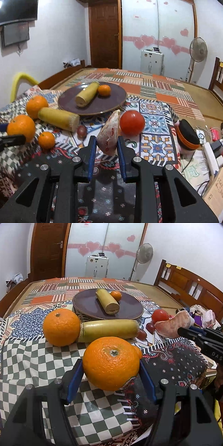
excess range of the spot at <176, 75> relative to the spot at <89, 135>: 1.6 metres
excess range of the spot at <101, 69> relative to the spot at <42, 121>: 1.0 metres
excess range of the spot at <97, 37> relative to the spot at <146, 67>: 0.7 metres
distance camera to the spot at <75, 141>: 0.2 metres
